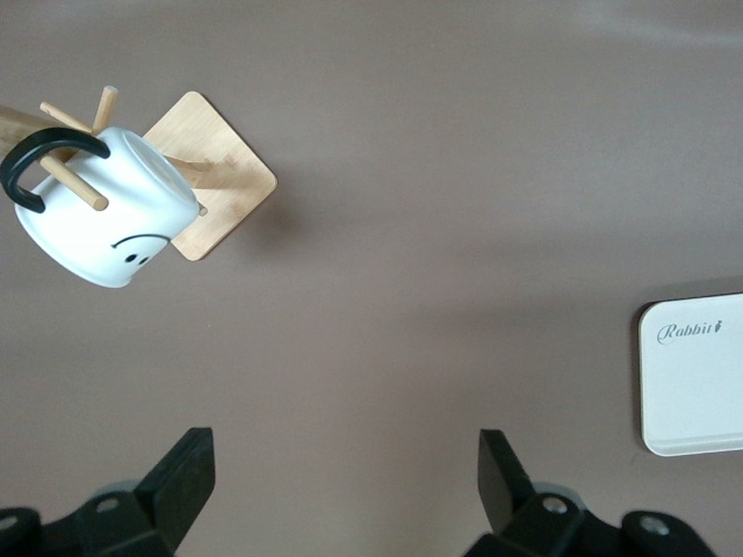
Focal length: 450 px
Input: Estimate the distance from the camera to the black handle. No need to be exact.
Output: 271 millimeters.
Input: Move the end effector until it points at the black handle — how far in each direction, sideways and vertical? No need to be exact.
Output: 186 millimeters left, then 140 millimeters up.
